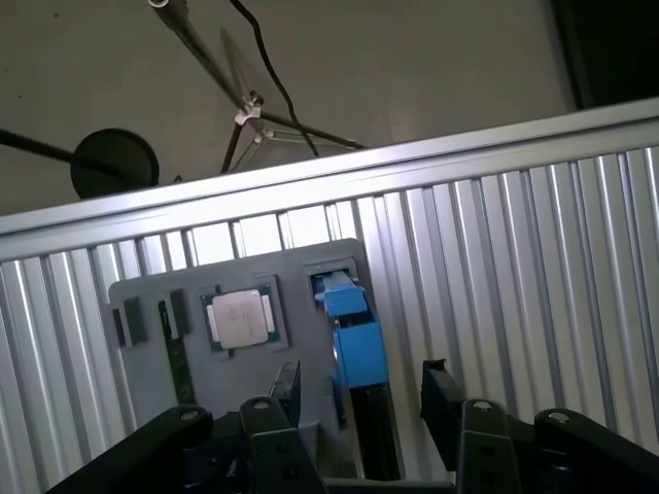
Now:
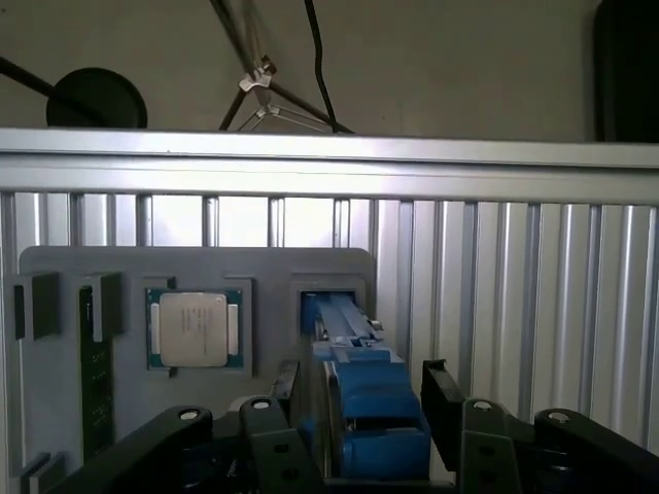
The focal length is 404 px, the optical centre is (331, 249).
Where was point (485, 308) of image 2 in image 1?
[454, 264]
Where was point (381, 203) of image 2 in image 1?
[359, 201]
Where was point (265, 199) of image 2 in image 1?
[273, 215]
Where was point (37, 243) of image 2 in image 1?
[117, 279]
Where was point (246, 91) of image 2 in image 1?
[241, 124]
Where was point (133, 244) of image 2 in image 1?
[184, 266]
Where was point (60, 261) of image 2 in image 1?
[136, 289]
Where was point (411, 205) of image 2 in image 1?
[382, 198]
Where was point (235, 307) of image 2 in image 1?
[266, 297]
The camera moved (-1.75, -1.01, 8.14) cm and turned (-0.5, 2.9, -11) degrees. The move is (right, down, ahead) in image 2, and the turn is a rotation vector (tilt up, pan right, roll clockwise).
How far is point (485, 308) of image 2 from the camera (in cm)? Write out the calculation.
Same point in image 1: (454, 264)
Lens distortion: small
With the camera's turn undone = (454, 264) rotated by (0.5, -2.9, 11) degrees = (427, 281)
Shift in x = 427 - 485 = -58 px
Pixels from centre = 427 - 331 = 96 px
Depth = (focal length · move right - pixels from centre · move ahead) / shift = (404 · (-1.75) - 96 · 8.14) / (-58) = (-707 - 781.44) / (-58) = -1488.44 / (-58) = 25.7 cm
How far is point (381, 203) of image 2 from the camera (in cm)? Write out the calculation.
Same point in image 1: (359, 201)
Lens distortion: small
With the camera's turn undone = (359, 201) rotated by (0.5, -2.9, 11) degrees = (348, 202)
Shift in x = 348 - 381 = -33 px
Pixels from centre = 348 - 331 = 17 px
Depth = (focal length · move right - pixels from centre · move ahead) / shift = (404 · (-1.75) - 17 · 8.14) / (-33) = (-707 - 138.38) / (-33) = -845.38 / (-33) = 25.6 cm
